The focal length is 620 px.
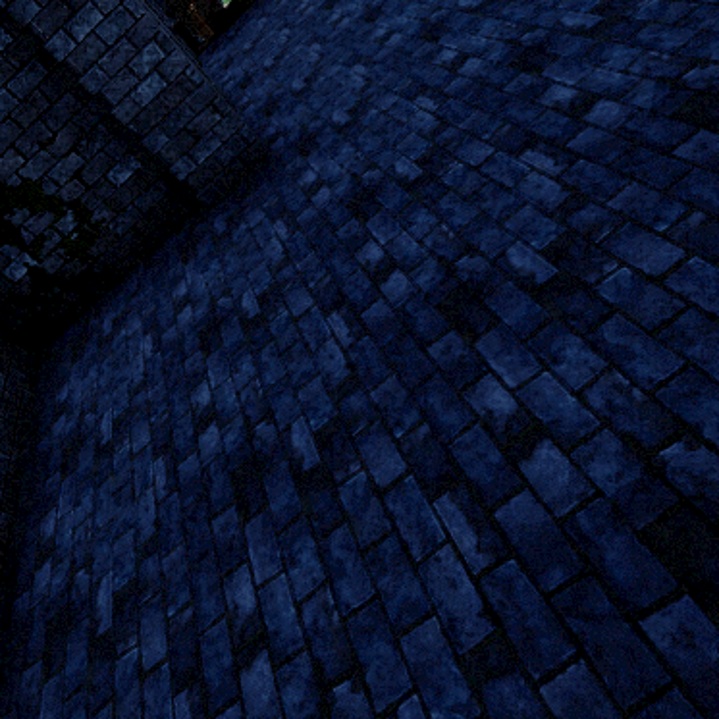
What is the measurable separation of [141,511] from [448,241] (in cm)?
250

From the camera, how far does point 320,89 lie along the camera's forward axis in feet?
19.9

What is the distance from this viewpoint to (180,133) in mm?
5383

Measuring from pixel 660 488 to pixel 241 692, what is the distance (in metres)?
1.86

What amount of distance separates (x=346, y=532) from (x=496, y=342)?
112cm

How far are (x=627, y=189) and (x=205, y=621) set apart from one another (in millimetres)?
2925

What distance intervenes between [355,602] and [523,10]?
14.2 ft

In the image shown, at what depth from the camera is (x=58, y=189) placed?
555 cm

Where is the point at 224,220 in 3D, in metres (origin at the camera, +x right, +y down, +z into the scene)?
(-1.29, -1.33, 5.61)

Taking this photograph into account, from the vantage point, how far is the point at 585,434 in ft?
8.41

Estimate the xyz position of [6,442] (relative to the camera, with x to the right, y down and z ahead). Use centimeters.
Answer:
(-305, 71, 512)

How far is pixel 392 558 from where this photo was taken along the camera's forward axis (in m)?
2.73

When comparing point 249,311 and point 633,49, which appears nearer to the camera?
point 633,49

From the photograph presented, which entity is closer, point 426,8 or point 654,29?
point 654,29

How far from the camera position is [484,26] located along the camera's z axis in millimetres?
4831

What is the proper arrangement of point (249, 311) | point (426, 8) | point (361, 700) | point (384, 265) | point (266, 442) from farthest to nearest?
point (426, 8), point (249, 311), point (384, 265), point (266, 442), point (361, 700)

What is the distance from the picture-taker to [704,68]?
10.6ft

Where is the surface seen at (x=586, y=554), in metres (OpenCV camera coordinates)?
(0.76, 0.64, 2.33)

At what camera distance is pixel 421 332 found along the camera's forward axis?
3.35m

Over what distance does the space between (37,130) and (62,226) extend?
0.99 meters

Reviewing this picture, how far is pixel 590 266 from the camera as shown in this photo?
2971 mm

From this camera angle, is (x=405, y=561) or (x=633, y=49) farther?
(x=633, y=49)

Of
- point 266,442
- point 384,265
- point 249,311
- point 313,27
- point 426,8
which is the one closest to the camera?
point 266,442
